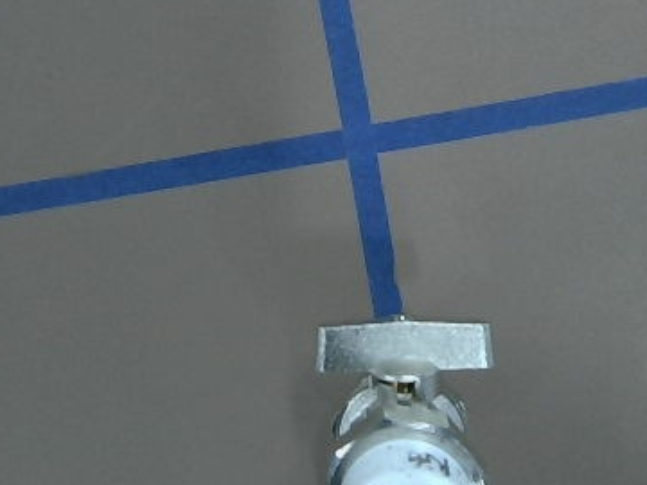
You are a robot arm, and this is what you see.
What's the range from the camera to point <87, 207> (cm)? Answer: about 28.0 centimetres
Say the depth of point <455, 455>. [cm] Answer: about 20.1 centimetres
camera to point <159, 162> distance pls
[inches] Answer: about 10.9 inches
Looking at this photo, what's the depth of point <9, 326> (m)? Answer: about 0.288 metres
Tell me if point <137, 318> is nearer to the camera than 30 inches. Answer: yes
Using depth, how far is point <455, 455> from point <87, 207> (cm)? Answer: about 14.9 centimetres
